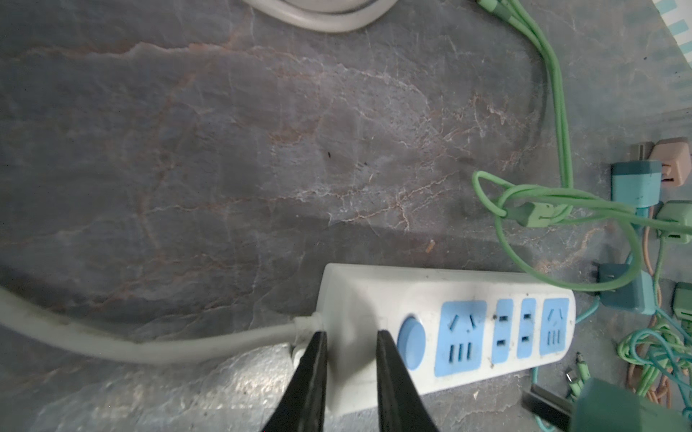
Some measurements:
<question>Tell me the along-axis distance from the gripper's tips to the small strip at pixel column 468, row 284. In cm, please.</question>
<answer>~3.2 cm</answer>
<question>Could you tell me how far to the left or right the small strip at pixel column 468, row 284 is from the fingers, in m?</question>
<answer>0.061 m to the right</answer>
